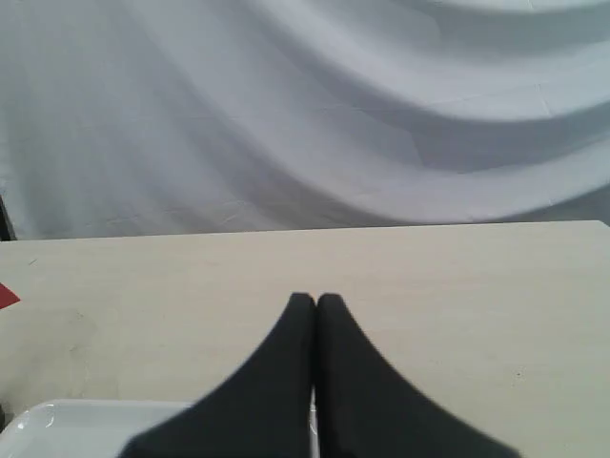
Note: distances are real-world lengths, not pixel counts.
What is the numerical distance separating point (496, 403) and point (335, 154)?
0.894 meters

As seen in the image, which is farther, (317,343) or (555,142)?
(555,142)

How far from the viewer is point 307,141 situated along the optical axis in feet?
4.001

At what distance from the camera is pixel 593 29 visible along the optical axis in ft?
3.606

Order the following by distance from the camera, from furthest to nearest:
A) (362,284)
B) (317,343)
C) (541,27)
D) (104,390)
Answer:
1. (541,27)
2. (362,284)
3. (104,390)
4. (317,343)

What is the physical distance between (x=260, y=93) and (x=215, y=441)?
117.0 cm

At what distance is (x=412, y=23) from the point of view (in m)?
1.104

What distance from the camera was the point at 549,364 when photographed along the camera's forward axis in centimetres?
43.7

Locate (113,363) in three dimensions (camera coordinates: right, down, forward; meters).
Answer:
(-0.187, 0.149, 0.467)

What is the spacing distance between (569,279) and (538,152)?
2.423ft

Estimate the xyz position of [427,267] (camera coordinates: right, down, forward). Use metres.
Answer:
(0.161, 0.072, 0.612)

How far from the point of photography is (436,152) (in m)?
1.221

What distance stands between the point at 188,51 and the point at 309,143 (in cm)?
37.0

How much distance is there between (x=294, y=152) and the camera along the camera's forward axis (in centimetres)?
123.2

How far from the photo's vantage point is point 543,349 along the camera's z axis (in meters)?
0.457

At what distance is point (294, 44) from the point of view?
1.126 m

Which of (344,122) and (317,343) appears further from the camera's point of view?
(344,122)
